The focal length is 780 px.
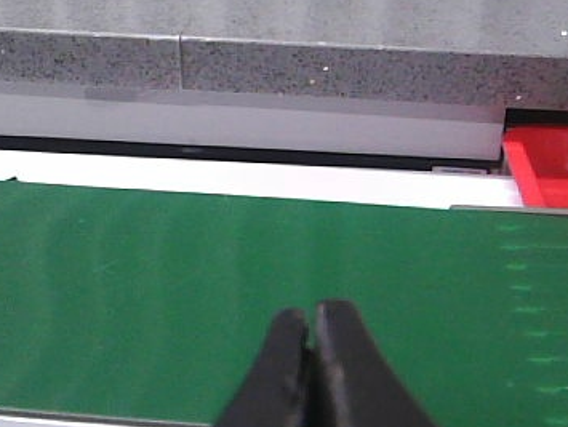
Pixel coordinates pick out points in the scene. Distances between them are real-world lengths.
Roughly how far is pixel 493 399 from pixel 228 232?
139 mm

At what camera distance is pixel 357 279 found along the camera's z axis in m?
0.317

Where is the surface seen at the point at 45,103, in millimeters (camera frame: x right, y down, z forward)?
(-168, -78, 557)

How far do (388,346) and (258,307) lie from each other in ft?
0.172

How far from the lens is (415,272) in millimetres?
320

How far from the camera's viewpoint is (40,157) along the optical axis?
561 millimetres

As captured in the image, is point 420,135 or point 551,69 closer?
point 551,69

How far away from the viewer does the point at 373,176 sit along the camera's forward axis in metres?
0.536

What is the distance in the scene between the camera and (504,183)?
20.85 inches

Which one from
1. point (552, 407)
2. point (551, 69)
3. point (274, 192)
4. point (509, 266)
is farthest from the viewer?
point (274, 192)

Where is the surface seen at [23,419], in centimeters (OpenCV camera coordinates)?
(-8.1, 6.4, 25.6)

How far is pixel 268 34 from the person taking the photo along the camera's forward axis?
512 mm

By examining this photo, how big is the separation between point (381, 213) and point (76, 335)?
0.145 metres

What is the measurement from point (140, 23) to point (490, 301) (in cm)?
33.2

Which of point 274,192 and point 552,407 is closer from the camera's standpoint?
point 552,407

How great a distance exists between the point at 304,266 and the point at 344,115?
234mm

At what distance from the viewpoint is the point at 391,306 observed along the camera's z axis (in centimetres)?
30.2

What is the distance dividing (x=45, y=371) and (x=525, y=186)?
0.307 meters

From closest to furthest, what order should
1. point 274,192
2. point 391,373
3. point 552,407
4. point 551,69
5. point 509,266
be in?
point 391,373
point 552,407
point 509,266
point 551,69
point 274,192

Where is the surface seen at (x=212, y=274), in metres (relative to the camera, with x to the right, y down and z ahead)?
(-0.029, 0.024, 0.321)

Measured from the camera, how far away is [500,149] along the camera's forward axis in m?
0.535

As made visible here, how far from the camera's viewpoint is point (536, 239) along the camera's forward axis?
0.340m
